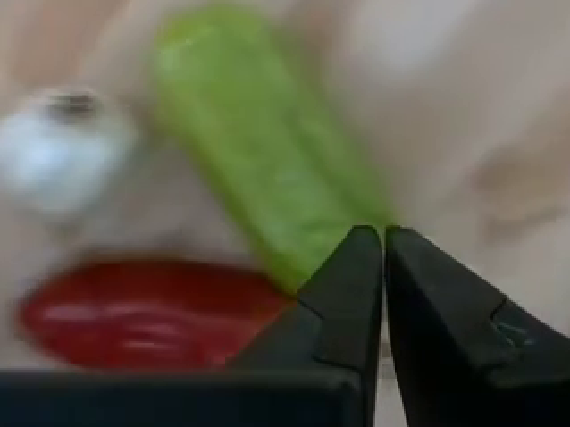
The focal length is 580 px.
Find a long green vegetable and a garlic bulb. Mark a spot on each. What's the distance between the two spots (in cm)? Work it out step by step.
Long green vegetable: pixel (263, 143), depth: about 16.8 cm
Garlic bulb: pixel (59, 152), depth: about 16.8 cm
Difference across the image: about 6.0 cm
Depth difference = 16.8 - 16.8 = 0.0 cm
Straight-line distance = sqrt(difference across the image^2 + depth difference^2) = sqrt(6.0^2 + 0.0^2) = 6.0 cm
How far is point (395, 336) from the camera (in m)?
0.093
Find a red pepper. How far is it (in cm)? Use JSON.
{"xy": [149, 313], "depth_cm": 19.6}
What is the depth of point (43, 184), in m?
0.168
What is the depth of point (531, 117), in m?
0.212
